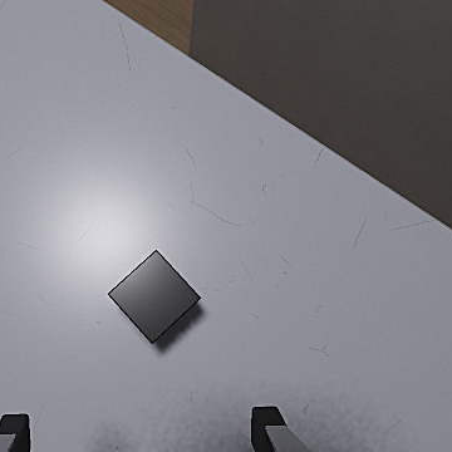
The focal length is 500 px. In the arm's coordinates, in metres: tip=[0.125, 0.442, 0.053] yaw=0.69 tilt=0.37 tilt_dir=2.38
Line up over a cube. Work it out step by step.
Cube: at (153, 296)
Going straight down, the gripper lands at: (151, 381)
Gap right in the image ≈ 0.003 m
Gap up in the image ≈ 0.043 m
Image right, in the arm's axes = (cos(yaw), sin(yaw)) = (cos(0.69), sin(0.69)) = (0.771, 0.637)
Image up, in the arm's axes = (-sin(yaw), cos(yaw)) = (-0.637, 0.771)
Move = gap right × image right + gap up × image up = 0.003 × (0.771, 0.637) + 0.043 × (-0.637, 0.771) = (-0.025, 0.035) m
New position = tip + move = (0.125, 0.442) + (-0.025, 0.035) = (0.100, 0.477) m
Length of the move = √((-0.025)² + 0.035²) = 0.043 m
Lined up already (within 0.02 m)? 0.043 ≥ 0.02, so no
